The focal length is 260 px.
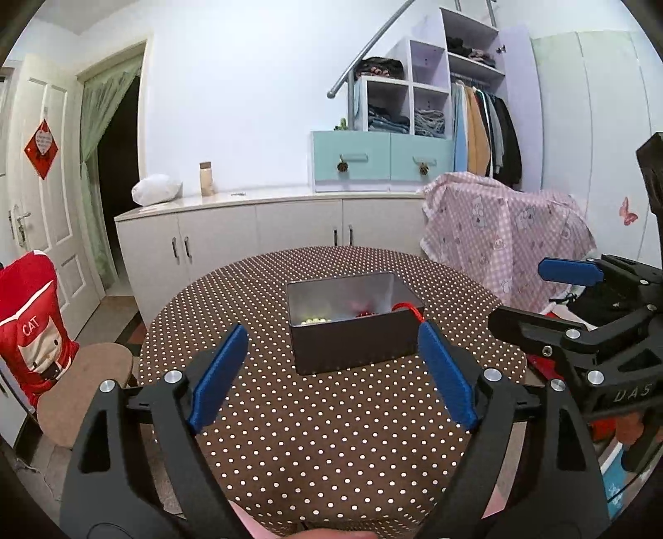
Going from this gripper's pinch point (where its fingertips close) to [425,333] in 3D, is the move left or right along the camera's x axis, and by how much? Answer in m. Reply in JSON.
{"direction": "right", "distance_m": 0.041}

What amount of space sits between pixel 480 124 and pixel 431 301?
1.193m

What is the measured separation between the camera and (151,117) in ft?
3.784

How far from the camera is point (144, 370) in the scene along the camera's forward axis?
22.3cm

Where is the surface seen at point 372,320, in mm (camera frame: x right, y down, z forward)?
(38, 62, 240)

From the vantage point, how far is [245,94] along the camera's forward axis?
4.021 ft

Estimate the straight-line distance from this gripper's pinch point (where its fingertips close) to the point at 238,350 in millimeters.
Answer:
51

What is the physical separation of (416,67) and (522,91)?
68.5 cm

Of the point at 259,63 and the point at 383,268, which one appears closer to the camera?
the point at 383,268

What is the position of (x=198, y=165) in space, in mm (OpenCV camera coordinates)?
(-820, -552, 1334)

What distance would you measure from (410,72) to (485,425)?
1403 millimetres

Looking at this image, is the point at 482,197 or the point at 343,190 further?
the point at 343,190

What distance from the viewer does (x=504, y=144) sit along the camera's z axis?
109.8 cm

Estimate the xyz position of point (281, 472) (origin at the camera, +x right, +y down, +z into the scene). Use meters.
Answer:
(-0.040, 0.166, 0.142)

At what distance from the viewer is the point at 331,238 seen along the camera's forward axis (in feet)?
3.705

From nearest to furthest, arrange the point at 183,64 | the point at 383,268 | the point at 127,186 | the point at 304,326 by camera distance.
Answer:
1. the point at 304,326
2. the point at 383,268
3. the point at 183,64
4. the point at 127,186

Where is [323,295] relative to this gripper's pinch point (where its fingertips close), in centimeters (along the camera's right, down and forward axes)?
(-1.2, 1.5, 19.2)

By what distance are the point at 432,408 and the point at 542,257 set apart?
3.207ft

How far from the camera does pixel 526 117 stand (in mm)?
1008

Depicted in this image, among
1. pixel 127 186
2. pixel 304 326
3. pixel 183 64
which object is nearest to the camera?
pixel 304 326

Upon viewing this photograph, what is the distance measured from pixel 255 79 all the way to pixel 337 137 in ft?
2.335

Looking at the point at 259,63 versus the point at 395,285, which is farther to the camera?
the point at 259,63

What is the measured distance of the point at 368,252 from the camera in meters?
0.585

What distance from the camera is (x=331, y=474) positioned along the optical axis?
5.57 inches

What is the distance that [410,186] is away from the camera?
3.932 ft

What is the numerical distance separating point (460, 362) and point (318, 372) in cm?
20.1

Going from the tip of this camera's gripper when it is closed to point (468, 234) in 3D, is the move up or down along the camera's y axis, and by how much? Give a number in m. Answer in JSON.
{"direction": "up", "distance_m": 0.125}
